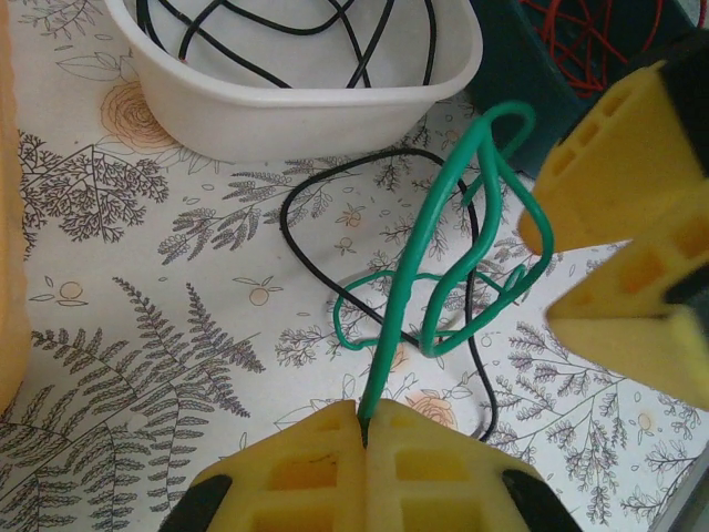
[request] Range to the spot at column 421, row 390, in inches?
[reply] 8.0 inches.
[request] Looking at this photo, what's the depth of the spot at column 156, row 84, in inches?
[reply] 6.4 inches.
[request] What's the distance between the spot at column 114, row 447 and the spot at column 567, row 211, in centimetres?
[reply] 18.2 centimetres.
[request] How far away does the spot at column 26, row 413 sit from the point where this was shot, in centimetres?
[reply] 15.0 centimetres.
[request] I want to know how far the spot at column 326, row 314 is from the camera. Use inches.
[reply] 7.9 inches.
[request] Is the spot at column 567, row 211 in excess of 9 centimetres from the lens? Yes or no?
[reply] Yes.
